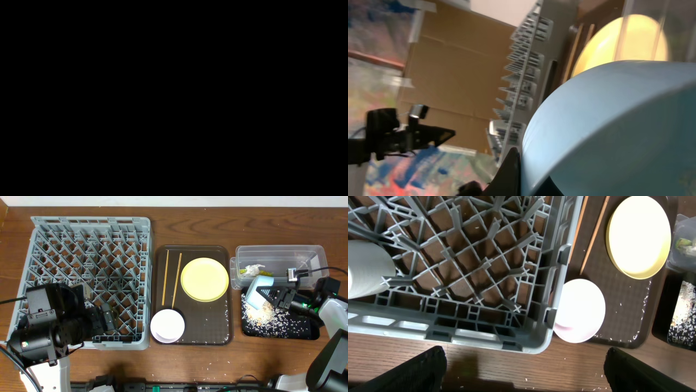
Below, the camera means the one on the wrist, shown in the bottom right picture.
The along-axis distance from the fingertips to the cup at pixel [367, 269] works out to 12.6 centimetres.
Compared with the jaws, the cup at pixel [367, 269] is off to the left.
In the wrist camera image, the vertical offset of the cup at pixel [367, 269] from the gripper's pointing line is 0.8 centimetres up.
